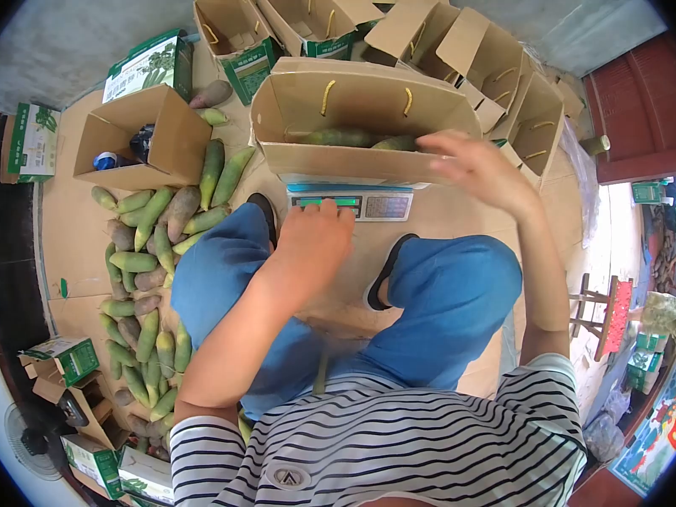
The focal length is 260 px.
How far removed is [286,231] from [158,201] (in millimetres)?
586

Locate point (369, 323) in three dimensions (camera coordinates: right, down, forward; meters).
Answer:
(0.094, 0.212, 0.765)

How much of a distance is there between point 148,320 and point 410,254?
817 millimetres

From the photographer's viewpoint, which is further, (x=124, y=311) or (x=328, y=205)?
(x=124, y=311)

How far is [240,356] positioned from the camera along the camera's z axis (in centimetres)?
23.1

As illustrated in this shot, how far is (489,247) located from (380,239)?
42.5cm

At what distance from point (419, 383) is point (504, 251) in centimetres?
25.8

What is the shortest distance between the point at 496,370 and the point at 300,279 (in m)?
0.950

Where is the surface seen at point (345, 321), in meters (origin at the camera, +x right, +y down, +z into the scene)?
(0.022, 0.204, 0.756)

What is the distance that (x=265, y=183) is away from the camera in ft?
2.349

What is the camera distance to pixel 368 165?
1.304 ft

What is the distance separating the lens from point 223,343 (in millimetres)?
232

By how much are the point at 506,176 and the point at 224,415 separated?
0.422 metres

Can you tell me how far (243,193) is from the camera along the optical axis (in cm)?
71.5

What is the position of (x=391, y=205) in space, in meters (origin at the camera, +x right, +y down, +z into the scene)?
(0.142, -0.127, 0.675)

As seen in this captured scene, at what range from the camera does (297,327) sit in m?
0.377

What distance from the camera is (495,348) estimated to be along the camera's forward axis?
0.780m

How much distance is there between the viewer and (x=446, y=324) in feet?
1.122

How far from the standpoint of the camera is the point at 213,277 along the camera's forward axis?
25.0 centimetres
